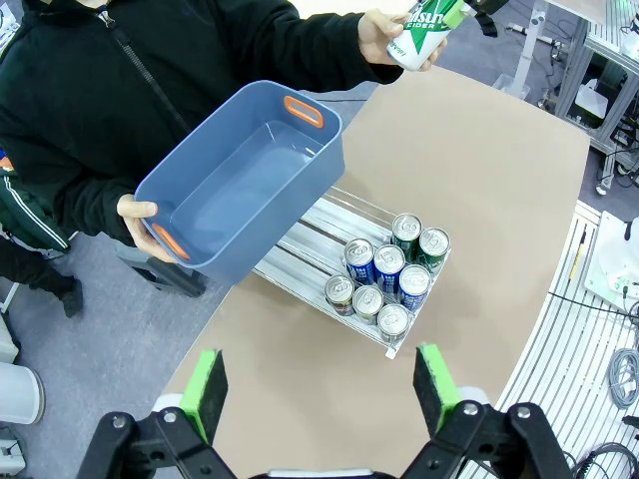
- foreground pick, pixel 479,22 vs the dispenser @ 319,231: the dispenser @ 319,231
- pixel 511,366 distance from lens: 60 centimeters
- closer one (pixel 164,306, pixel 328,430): pixel 328,430
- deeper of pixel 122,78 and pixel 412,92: pixel 412,92
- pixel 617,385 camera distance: 61 centimeters
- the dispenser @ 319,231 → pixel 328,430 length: 42 centimeters
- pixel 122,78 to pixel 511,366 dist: 89 centimeters
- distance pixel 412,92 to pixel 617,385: 94 centimeters
